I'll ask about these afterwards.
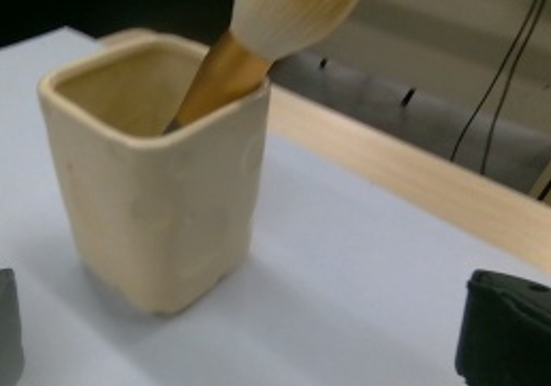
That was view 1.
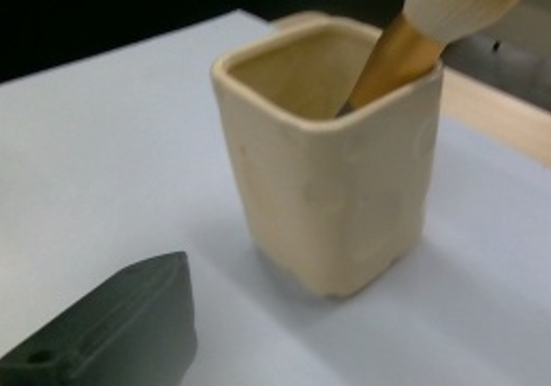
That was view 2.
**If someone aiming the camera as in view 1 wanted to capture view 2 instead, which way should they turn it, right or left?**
left

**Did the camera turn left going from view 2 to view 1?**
no

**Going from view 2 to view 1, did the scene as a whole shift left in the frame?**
yes

